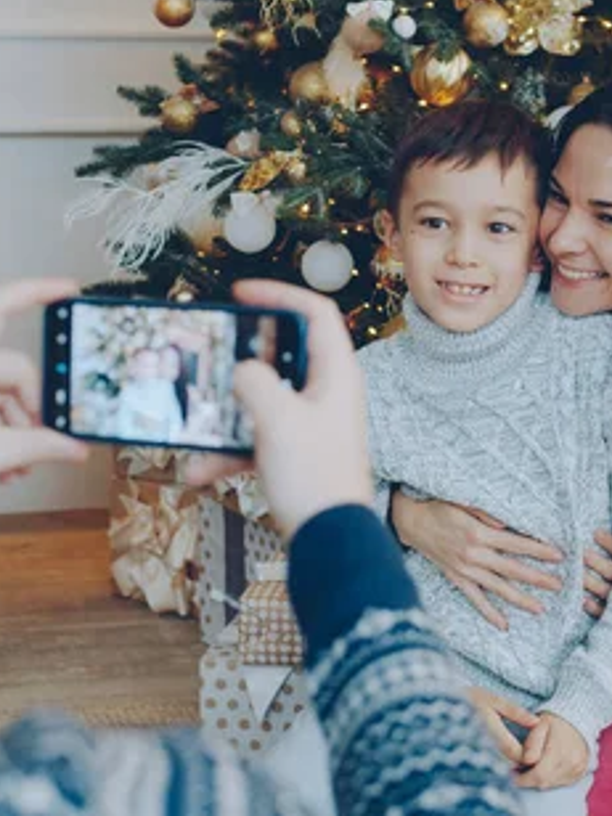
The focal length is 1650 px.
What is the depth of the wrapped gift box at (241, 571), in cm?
274.8
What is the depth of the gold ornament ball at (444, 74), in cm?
226.6
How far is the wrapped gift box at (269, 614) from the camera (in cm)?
195.6
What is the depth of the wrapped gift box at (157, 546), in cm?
294.9
